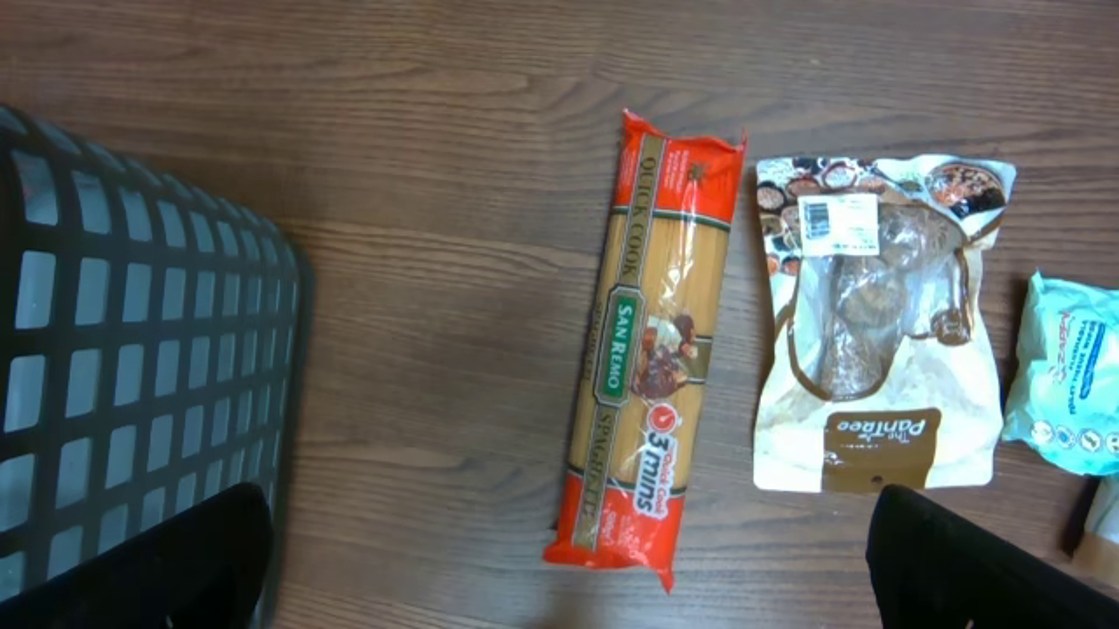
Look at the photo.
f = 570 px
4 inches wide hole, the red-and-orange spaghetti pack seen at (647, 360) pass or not Yes.
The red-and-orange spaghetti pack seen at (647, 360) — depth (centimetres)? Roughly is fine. Somewhere near 37 centimetres.
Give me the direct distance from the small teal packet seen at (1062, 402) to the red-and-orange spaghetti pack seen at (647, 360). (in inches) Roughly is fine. Just about 10 inches.
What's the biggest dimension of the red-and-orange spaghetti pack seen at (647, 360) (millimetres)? I'd say 286 millimetres.
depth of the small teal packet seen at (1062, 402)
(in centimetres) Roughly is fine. About 36 centimetres.
